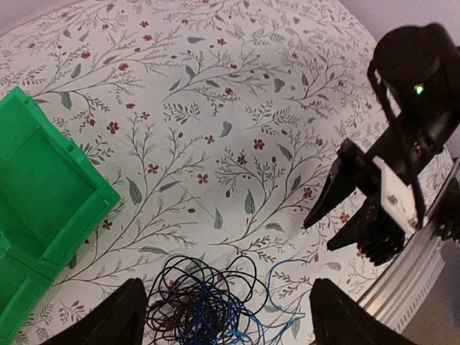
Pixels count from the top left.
For the green plastic three-compartment bin near column 56, row 198, what's the left/right correction for the gripper in centimetres? Tell me briefly.

20.7 centimetres to the left.

How far away along the pointing direction is the green plastic three-compartment bin near column 56, row 198 from the gripper fingertips in centimetres? Tell me briefly.

14.3 centimetres in the pointing direction.

